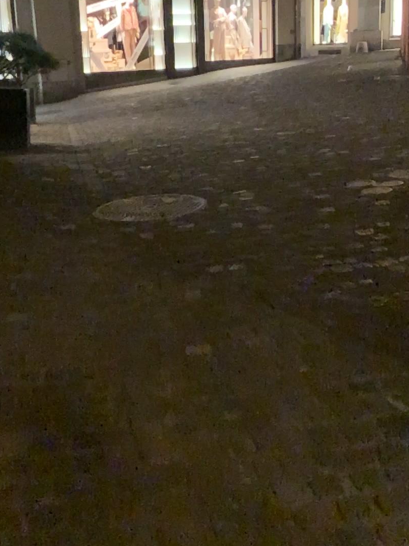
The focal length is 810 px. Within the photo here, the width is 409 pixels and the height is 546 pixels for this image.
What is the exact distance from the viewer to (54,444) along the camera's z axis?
2367mm

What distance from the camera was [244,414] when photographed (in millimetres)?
2512

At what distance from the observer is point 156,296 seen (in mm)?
3427

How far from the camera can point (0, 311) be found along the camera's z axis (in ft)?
10.8

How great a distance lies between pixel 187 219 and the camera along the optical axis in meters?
4.51

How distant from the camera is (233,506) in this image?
2.12 m

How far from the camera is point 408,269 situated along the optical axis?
3.49 metres

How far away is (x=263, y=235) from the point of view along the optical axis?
413 cm

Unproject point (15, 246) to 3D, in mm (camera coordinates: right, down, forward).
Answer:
(-955, -136, 4123)

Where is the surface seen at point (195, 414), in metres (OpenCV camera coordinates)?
(-0.03, 0.43, 2.52)

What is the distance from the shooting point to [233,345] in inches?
116

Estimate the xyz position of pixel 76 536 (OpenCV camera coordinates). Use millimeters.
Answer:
(-307, 633, 2007)
